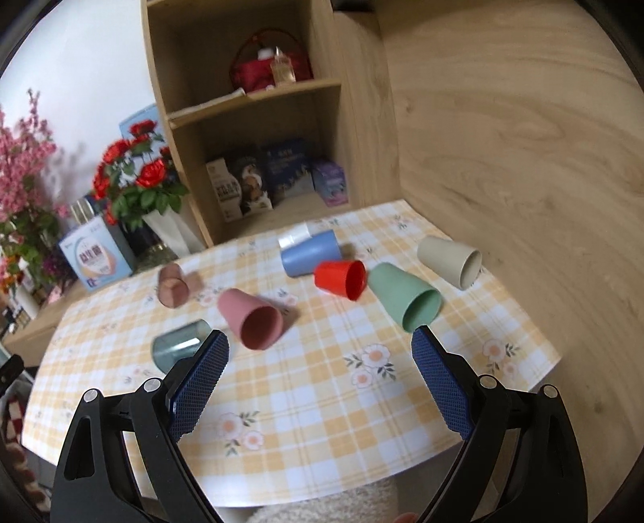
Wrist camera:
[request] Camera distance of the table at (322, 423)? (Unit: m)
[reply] about 0.248 metres
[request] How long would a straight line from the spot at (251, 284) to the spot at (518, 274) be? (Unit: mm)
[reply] about 492 millimetres
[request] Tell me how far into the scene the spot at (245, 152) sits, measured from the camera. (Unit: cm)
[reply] about 71.3 centimetres
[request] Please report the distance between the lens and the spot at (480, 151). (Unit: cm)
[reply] about 31.8 centimetres
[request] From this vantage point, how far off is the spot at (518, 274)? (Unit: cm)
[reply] about 31.2 centimetres
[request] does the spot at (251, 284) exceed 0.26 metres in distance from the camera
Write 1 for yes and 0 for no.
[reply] 1
